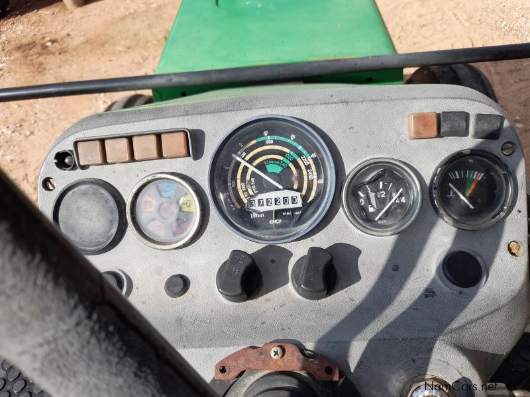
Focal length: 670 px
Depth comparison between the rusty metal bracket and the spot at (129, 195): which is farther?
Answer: the spot at (129, 195)
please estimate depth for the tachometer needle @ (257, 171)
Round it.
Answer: about 0.55 meters
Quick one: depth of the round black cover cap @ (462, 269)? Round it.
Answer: about 0.52 meters
